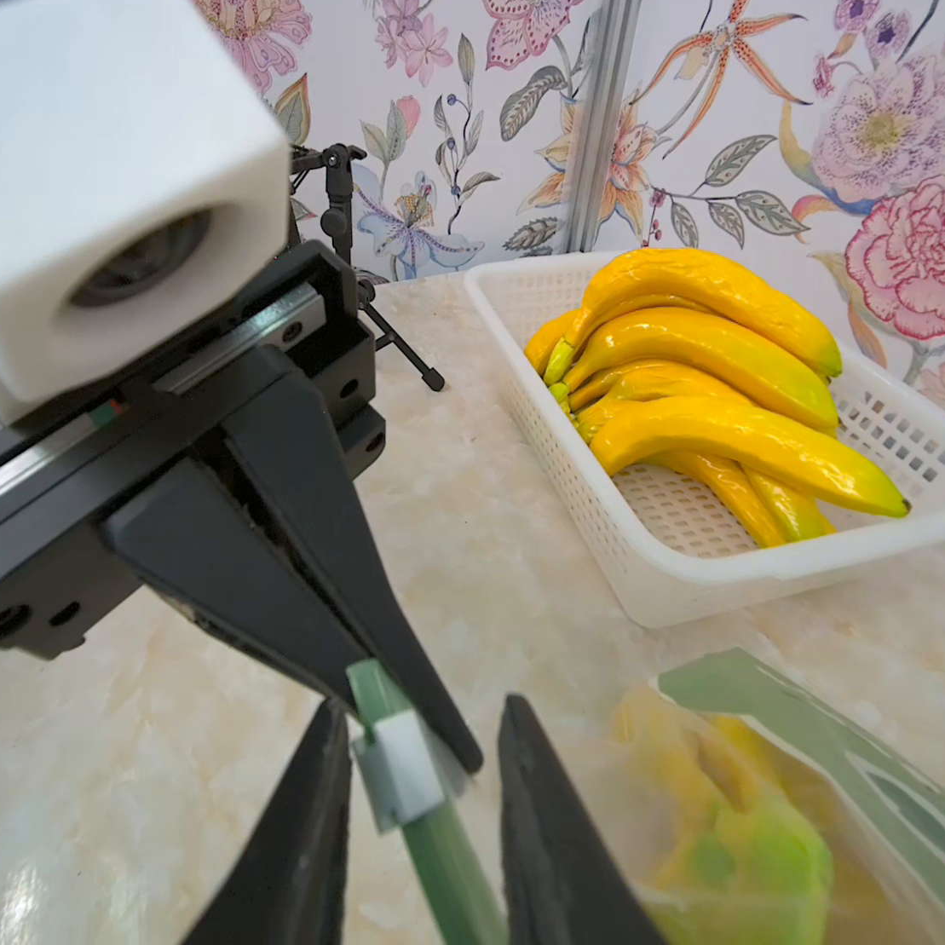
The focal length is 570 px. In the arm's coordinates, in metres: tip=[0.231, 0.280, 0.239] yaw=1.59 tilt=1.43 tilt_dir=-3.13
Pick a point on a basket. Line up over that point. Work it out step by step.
Basket: at (741, 577)
Going straight down, the gripper lands at: (435, 748)
Gap right in the picture ~ 0.154 m
Gap up in the picture ~ 0.137 m
Picture right, in the arm's axes = (cos(yaw), sin(yaw)) = (cos(1.59), sin(1.59)) = (-0.019, 1.000)
Picture up, in the arm's axes = (-sin(yaw), cos(yaw)) = (-1.000, -0.019)
Move = gap right * picture right + gap up * picture up = 0.154 * (-0.019, 1.000) + 0.137 * (-1.000, -0.019) = (-0.140, 0.151) m
New position = tip + move = (0.231, 0.280) + (-0.140, 0.151) = (0.091, 0.431) m
Distance to move = sqrt((-0.140)**2 + 0.151**2) = 0.206 m
Lined up before moving (within 0.02 m)? 0.206 >= 0.02, so no
